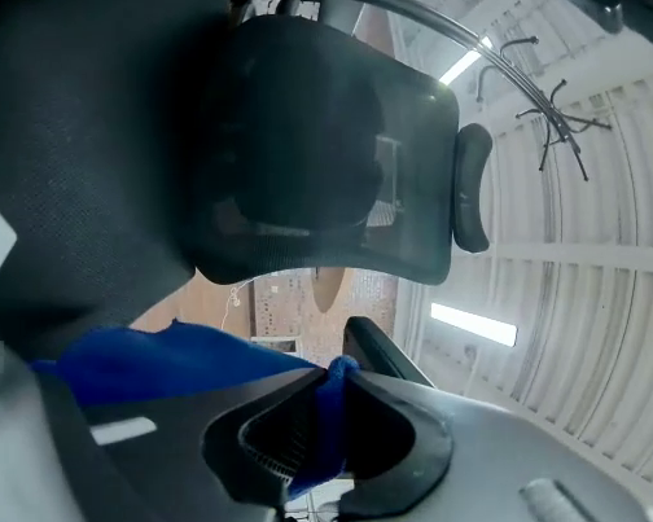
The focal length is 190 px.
What's the range from the camera to point (456, 253) (m)?
=> 2.425 metres
Looking at this photo, what's the depth of point (284, 156) (m)?
=> 0.253 metres
Tell me the distance between the camera and point (384, 219). [m]
=> 0.332 metres
How far does point (228, 179) sit from point (389, 330) (m)?
=> 3.233 metres
